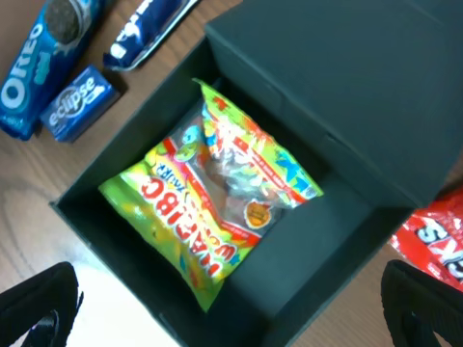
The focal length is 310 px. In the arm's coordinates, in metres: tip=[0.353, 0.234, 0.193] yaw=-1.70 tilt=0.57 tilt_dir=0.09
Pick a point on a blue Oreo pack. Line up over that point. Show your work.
Blue Oreo pack: at (59, 37)
Going straight down, the gripper lands at: (254, 239)
Error right in the image ≈ -0.188 m
Error up in the image ≈ 0.192 m
Image right, in the arm's axes = (cos(yaw), sin(yaw)) = (cos(-1.70), sin(-1.70)) = (-0.129, -0.992)
Image up, in the arm's axes = (-sin(yaw), cos(yaw)) = (0.992, -0.129)
Move = error right * image right + error up * image up = -0.188 * (-0.129, -0.992) + 0.192 * (0.992, -0.129) = (0.215, 0.162) m
Target = tip + move = (0.353, 0.234) + (0.215, 0.162) = (0.568, 0.396) m
Length of the move = sqrt(0.215^2 + 0.162^2) = 0.269 m
Lined up before moving (within 0.02 m)? 0.269 >= 0.02, so no
